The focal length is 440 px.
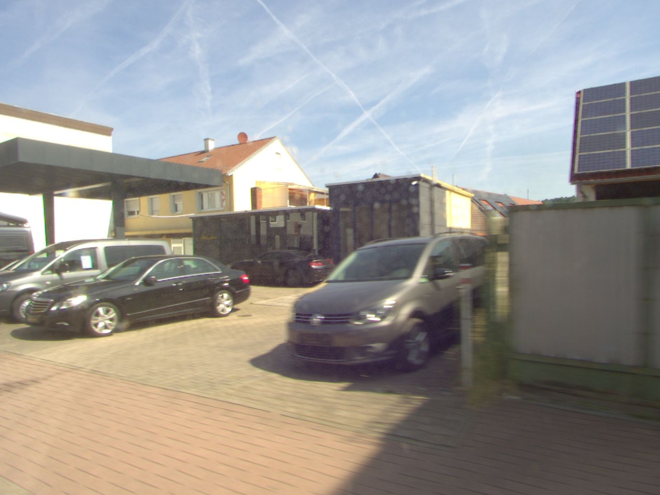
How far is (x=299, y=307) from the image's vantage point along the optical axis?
17.8 ft

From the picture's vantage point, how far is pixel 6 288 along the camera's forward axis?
10.00 m

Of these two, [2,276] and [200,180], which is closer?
[2,276]

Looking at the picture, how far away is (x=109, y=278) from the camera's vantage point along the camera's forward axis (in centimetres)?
949

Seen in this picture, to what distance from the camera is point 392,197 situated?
61.1 feet

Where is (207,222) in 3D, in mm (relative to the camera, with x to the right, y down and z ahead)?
(-6350, -1217, 23104)

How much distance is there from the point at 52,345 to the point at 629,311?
813 centimetres

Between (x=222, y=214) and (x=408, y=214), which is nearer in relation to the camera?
(x=408, y=214)

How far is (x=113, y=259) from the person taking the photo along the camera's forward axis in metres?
10.5

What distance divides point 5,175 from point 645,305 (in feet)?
64.3

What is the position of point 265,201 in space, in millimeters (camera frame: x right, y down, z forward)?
(-4159, -2815, 28539)

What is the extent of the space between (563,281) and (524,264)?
0.34 metres

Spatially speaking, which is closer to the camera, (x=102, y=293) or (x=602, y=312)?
(x=602, y=312)

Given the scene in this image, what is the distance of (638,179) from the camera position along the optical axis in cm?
1481

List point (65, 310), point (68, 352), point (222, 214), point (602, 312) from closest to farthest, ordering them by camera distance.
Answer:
1. point (602, 312)
2. point (68, 352)
3. point (65, 310)
4. point (222, 214)

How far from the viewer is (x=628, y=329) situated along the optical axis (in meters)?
3.45

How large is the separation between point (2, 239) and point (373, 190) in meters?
18.2

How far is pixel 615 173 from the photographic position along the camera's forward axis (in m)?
15.4

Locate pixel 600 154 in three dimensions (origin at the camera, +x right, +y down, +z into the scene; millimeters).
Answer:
(10000, -3279, 16030)

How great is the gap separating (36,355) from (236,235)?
18071 mm

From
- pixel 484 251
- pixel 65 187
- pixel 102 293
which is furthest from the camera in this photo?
pixel 65 187

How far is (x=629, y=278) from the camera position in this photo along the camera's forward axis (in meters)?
3.42

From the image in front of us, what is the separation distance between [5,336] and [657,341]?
1019cm
